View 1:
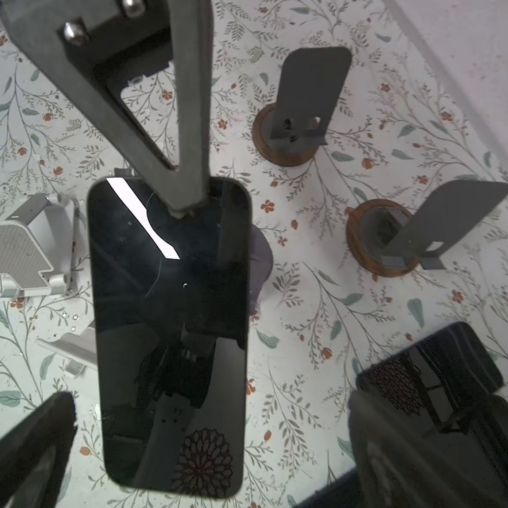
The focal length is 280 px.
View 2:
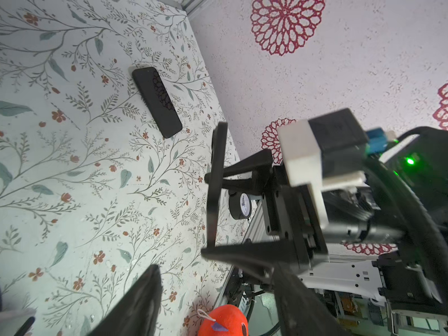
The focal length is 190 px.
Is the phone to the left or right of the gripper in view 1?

Left

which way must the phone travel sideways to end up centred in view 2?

Right

